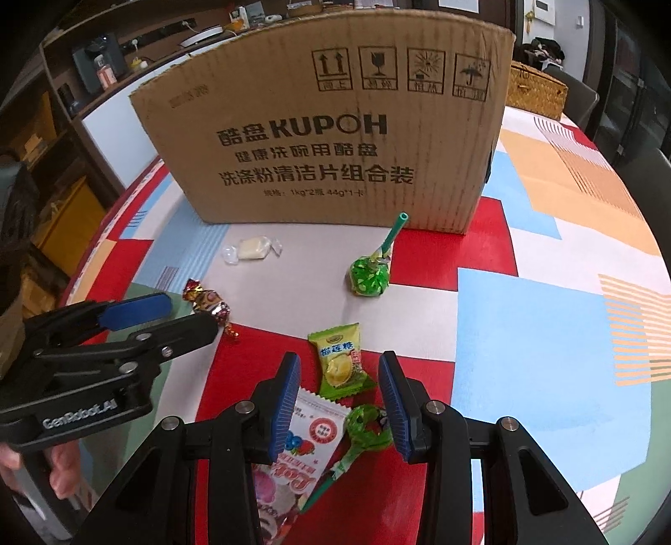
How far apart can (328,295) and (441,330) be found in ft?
0.249

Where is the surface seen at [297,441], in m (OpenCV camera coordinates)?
(-0.022, 0.079, 0.116)

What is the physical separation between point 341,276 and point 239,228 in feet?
0.353

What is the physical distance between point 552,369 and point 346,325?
143mm

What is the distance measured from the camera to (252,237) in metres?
0.191

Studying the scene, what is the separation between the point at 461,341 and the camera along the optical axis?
0.142m

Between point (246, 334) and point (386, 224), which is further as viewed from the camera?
point (386, 224)

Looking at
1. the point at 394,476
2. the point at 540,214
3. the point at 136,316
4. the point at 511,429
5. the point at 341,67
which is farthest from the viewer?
the point at 540,214

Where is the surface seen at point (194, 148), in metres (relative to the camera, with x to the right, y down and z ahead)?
(-0.100, -0.097, 0.139)

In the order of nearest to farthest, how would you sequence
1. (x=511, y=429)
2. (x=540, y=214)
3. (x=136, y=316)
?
(x=511, y=429) < (x=136, y=316) < (x=540, y=214)

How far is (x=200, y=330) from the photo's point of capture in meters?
0.122

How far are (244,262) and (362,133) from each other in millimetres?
130

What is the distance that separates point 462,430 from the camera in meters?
0.064

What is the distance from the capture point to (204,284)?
190 millimetres

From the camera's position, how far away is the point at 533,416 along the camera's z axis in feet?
0.359

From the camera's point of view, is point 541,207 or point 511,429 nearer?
point 511,429

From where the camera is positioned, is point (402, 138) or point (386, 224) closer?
point (402, 138)

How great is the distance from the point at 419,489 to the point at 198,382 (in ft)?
0.500

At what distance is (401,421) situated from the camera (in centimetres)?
7.5

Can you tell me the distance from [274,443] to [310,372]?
0.081 metres

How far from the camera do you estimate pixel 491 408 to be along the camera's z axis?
0.119 m

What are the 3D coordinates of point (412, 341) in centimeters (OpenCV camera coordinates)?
(4.3, 3.1, 14.7)

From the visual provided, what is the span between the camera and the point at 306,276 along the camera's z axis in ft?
0.587
